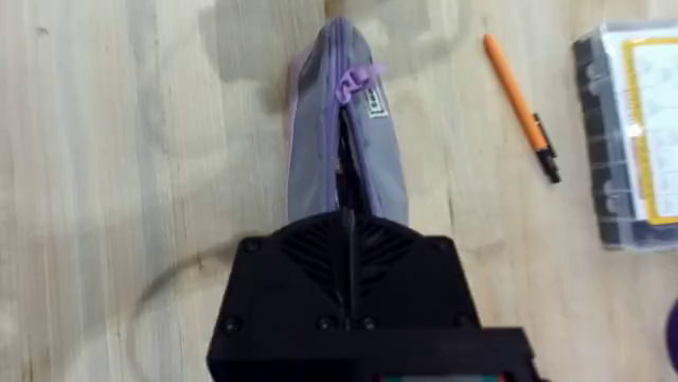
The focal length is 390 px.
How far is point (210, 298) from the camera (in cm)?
30.2
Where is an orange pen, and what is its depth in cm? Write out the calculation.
Pixel: (531, 122)
Endpoints: (488, 34), (558, 181)
Size in pixels = √((558 − 488)² + (181 − 34)²) = 163 px
Real size ≈ 14.6 cm
Depth = focal length × real size ÷ size in pixels = 390 × 14.6 ÷ 163 = 34.9 cm
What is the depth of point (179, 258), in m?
0.30
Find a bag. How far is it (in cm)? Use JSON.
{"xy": [344, 154], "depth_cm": 23.7}
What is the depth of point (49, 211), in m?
0.29
